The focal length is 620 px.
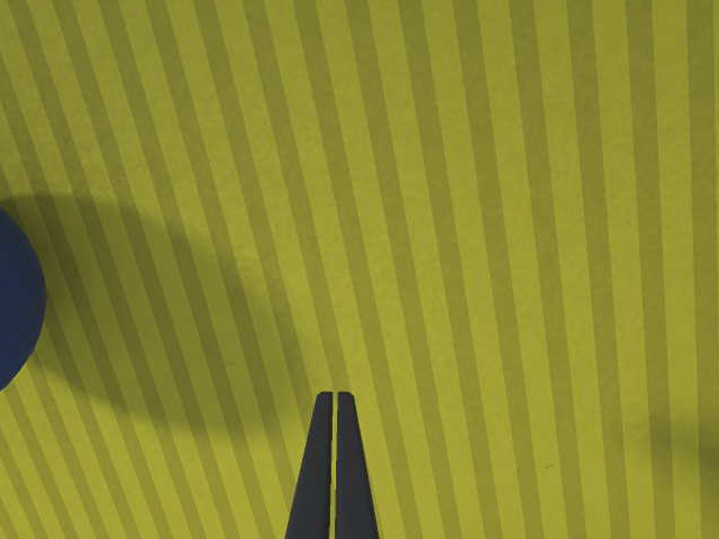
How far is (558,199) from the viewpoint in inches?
6.16

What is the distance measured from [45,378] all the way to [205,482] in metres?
0.062

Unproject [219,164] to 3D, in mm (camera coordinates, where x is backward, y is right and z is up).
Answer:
(-166, -38, 28)

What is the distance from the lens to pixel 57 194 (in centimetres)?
17.5

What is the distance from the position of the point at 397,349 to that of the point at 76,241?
0.325ft

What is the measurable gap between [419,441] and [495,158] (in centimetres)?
8.7

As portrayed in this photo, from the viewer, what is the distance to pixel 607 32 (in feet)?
0.467

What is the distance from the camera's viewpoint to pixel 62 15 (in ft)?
0.517

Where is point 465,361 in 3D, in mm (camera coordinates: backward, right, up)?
(-175, 30, -26)

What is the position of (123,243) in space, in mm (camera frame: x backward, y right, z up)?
(-178, -69, 8)

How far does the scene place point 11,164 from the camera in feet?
0.571

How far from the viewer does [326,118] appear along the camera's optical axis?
6.20 inches

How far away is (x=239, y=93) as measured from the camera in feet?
0.520

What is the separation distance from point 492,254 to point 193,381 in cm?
9.9

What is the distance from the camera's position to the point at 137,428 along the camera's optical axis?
200 mm

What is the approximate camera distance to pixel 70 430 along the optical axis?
20.4 centimetres

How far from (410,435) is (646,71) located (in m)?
0.116
